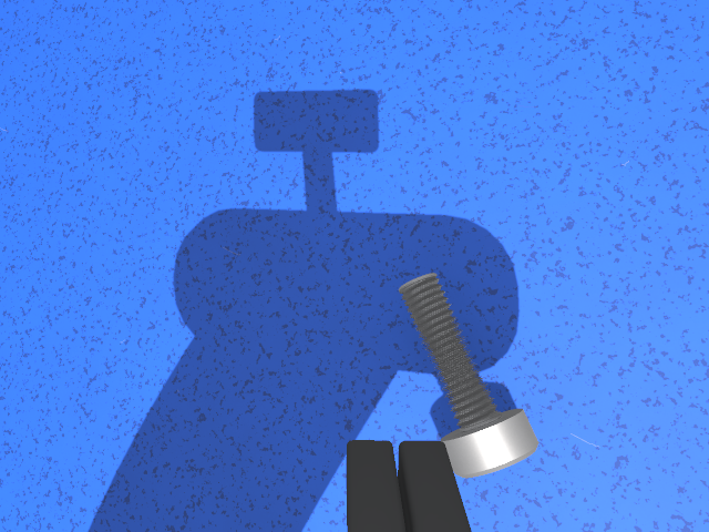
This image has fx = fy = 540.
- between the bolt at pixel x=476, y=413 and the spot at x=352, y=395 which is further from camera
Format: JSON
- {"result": "spot at x=352, y=395"}
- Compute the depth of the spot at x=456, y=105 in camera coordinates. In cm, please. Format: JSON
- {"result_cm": 28.2}
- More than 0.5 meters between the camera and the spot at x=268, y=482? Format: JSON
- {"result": false}
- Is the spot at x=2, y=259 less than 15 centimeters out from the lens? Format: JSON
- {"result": false}
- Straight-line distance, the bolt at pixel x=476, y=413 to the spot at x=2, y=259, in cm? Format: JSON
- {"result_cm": 30.8}
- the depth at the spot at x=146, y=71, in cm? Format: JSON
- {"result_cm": 33.3}
